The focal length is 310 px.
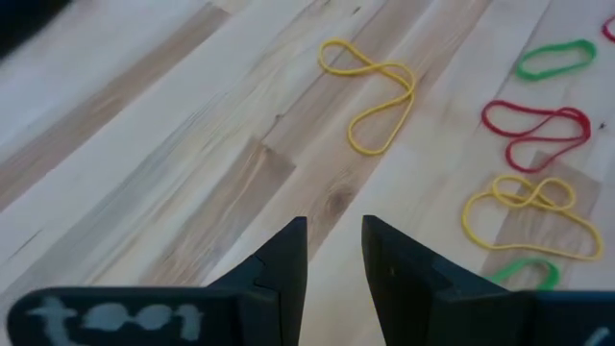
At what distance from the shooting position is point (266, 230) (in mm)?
196

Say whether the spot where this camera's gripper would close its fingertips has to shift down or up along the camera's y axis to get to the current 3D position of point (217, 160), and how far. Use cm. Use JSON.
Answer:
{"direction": "up", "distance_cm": 3.0}

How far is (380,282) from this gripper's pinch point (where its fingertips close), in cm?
2.7

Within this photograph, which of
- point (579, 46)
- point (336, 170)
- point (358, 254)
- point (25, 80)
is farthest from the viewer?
point (579, 46)

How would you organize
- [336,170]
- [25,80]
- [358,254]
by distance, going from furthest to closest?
[25,80], [336,170], [358,254]

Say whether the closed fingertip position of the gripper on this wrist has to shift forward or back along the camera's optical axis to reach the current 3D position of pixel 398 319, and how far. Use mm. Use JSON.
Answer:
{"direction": "back", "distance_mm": 33}

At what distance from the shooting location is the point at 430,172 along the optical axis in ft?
0.705

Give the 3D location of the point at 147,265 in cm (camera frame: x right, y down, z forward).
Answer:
(-9.7, 5.4, 18.6)

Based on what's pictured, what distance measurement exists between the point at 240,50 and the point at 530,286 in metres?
0.265

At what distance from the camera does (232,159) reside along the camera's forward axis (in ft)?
0.708

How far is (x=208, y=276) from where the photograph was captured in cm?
18.4

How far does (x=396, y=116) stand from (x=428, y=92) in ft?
0.119

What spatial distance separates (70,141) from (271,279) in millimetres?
228

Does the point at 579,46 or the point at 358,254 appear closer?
the point at 358,254

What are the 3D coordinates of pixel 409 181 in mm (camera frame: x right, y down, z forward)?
(68, 3, 212)

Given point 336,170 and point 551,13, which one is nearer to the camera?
point 336,170

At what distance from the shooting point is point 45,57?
248 mm

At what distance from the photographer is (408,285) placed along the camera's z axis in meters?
0.069

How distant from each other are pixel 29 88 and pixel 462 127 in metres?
0.329

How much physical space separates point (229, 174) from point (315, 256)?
0.079 m

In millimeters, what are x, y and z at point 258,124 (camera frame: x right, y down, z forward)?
(-37, -38, 228)

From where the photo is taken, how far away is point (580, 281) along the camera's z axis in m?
0.187

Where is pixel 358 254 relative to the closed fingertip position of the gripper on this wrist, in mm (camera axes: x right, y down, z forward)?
(20, 29, 82)

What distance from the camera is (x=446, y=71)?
252 millimetres

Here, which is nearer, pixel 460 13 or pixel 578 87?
pixel 578 87

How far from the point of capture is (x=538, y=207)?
20.6 centimetres

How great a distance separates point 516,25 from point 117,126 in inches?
13.50
